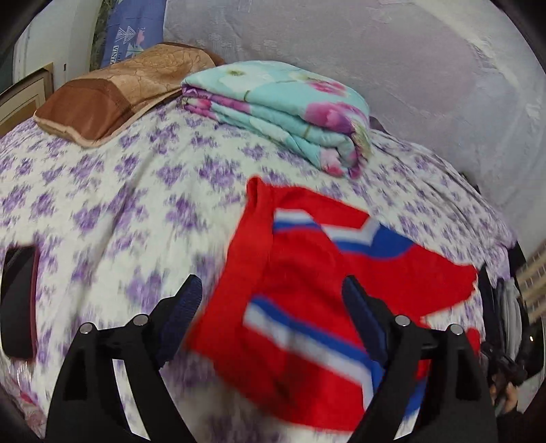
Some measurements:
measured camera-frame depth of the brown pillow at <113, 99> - 266 millimetres.
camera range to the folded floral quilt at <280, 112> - 375 millimetres.
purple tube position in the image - Not in view.
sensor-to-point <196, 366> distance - 142 millimetres.
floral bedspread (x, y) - <113, 204>
